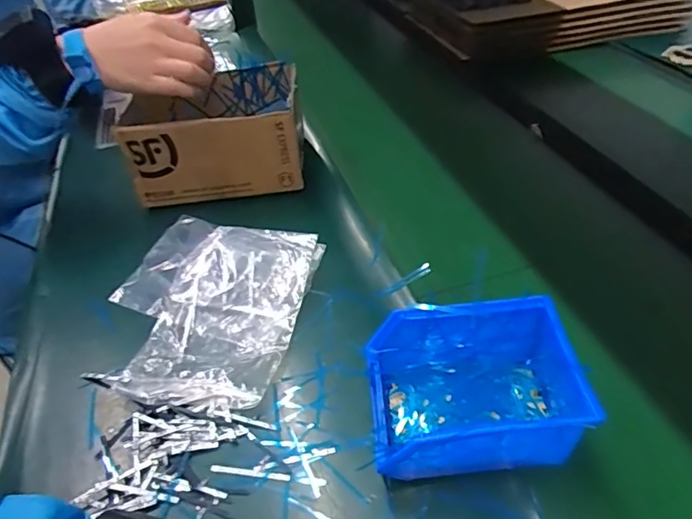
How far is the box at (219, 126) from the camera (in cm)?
63.2
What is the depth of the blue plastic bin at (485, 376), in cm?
36.4
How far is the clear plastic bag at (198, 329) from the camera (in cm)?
47.3
